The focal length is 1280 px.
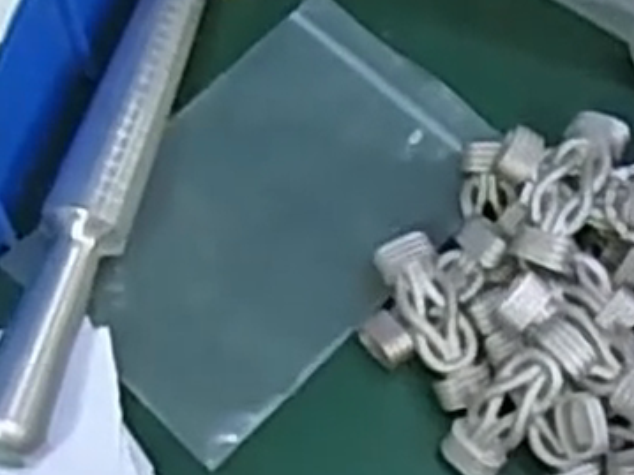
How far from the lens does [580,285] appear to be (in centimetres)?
31.9

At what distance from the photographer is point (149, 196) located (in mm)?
347

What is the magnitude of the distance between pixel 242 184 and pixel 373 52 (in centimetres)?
5.6

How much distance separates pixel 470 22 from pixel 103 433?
0.517 feet

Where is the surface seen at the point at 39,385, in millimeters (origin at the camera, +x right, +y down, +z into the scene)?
(-65, 35, 304)

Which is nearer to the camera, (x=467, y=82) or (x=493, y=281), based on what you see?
(x=493, y=281)

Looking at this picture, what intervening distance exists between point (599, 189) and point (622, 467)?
6.8cm

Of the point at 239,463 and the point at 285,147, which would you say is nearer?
the point at 239,463

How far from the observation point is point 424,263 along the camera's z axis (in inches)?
12.92

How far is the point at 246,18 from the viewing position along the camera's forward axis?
1.222 feet

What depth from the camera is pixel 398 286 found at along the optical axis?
32.7cm

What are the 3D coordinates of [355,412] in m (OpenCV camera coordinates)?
(0.010, 0.044, 0.326)

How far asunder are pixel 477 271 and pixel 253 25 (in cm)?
10.2

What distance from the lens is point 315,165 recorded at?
1.164 feet

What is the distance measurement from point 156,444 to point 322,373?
4.5cm

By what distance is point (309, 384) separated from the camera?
32.9 centimetres

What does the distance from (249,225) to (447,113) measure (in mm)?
65

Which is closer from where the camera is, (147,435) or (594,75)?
(147,435)

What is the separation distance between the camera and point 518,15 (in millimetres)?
371

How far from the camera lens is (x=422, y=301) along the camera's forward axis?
12.83 inches

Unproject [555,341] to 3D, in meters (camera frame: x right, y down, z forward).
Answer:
(0.056, 0.024, 0.303)
